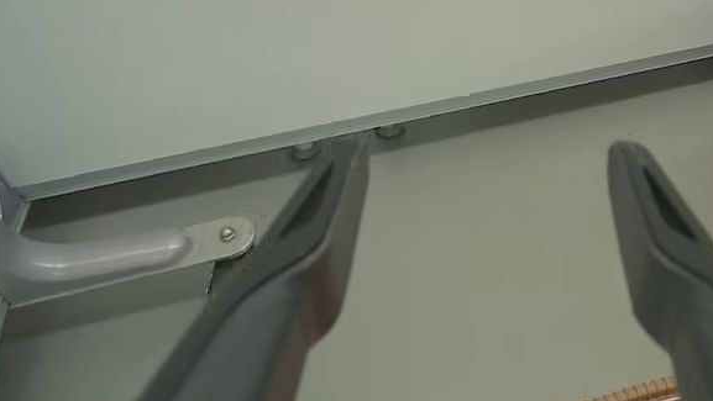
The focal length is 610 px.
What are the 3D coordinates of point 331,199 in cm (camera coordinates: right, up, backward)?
(-0.3, 0.0, -9.4)

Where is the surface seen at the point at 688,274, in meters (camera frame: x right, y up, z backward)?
(0.044, -0.010, -0.074)

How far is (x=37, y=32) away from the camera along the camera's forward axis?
1.787ft

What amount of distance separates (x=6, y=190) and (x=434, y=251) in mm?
426

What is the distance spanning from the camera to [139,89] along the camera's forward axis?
23.59 inches

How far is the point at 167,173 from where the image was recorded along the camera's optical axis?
74.8 centimetres

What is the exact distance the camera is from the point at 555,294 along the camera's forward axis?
0.57 meters

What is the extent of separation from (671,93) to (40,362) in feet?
2.48

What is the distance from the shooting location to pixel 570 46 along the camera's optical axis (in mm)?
638

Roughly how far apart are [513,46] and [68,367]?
529mm

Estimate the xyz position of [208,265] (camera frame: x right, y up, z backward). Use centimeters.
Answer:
(-14.0, -6.2, -64.0)

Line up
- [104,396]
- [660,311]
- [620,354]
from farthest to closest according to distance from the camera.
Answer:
1. [104,396]
2. [620,354]
3. [660,311]

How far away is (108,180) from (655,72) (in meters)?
0.68

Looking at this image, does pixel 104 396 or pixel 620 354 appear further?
pixel 104 396

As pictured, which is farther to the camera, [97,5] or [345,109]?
[345,109]

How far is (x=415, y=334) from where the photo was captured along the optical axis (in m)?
0.57

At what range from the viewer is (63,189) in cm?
67.6

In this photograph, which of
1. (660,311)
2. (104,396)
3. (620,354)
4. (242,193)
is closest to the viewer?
(660,311)

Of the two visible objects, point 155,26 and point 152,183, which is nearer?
point 155,26

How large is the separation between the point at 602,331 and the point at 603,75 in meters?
0.31

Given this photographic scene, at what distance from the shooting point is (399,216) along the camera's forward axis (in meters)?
0.67

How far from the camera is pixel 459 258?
617 mm

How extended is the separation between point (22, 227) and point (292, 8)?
388 mm
